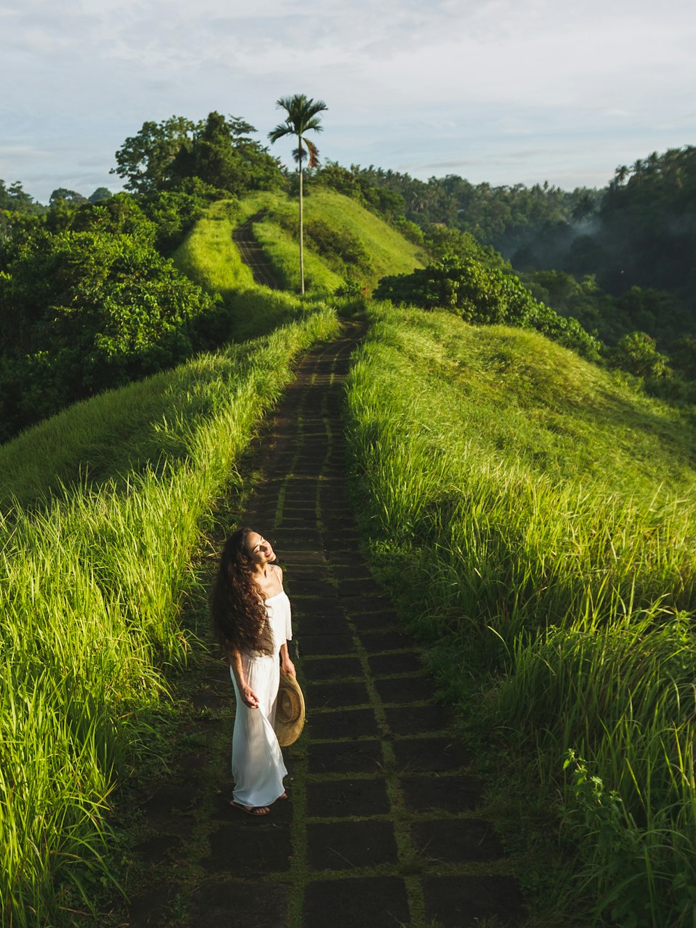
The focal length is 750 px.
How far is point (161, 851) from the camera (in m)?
2.94
